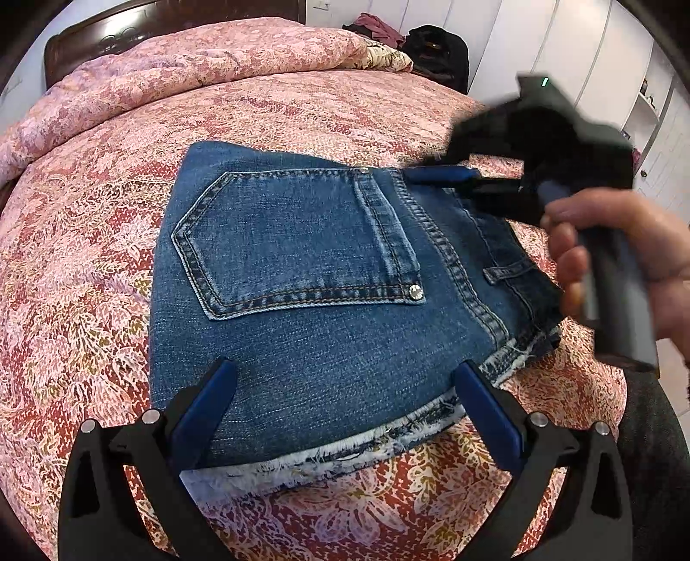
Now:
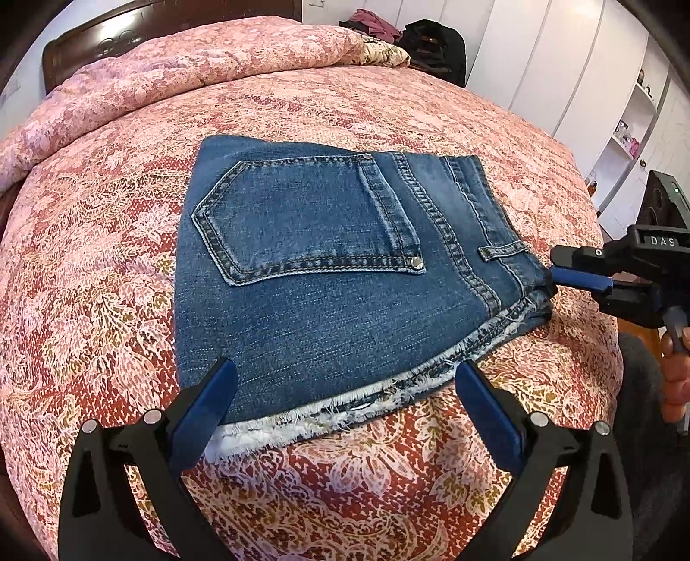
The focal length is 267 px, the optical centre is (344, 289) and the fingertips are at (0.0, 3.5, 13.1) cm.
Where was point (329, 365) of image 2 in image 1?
[314, 412]
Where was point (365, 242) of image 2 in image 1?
[358, 269]
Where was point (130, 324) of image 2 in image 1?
[107, 349]
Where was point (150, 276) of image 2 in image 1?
[128, 296]
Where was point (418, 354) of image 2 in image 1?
[415, 398]
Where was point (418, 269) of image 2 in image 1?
[417, 299]
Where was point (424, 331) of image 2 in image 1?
[422, 371]
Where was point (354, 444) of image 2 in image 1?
[341, 495]
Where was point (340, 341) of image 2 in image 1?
[327, 386]
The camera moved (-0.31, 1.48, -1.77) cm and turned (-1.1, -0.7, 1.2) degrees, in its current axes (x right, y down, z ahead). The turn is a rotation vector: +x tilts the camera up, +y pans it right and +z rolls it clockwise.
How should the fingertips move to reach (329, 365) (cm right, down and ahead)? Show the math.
Same point in image 1: (314, 412)
Lens distortion: too large to triangulate
Depth by eye ≈ 11.8 cm
Right of the camera = (x - centre x) × depth / focal length = (329 - 344) × 11.8 / 267 = -0.7 cm
Down from the camera = (y - centre y) × depth / focal length = (365 - 289) × 11.8 / 267 = 3.4 cm
From the fingertips = (right, down, depth) - fingertips = (-0.7, 3.4, 11.8) - (0.0, 3.5, 13.1) = (-0.7, -0.1, -1.3) cm
Would closing now pinch that exact spot? yes
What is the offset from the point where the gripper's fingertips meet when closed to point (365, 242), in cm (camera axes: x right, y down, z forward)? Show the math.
Same point in image 1: (358, 269)
Lens distortion: too large to triangulate
Depth by eye ≈ 16.0 cm
Right of the camera = (x - centre x) × depth / focal length = (365 - 344) × 16.0 / 267 = 1.3 cm
Down from the camera = (y - centre y) × depth / focal length = (242 - 289) × 16.0 / 267 = -2.8 cm
From the fingertips = (right, down, depth) - fingertips = (1.3, -2.8, 16.0) - (0.0, 3.5, 13.1) = (1.3, -6.3, 2.9) cm
Would closing now pinch that exact spot? no
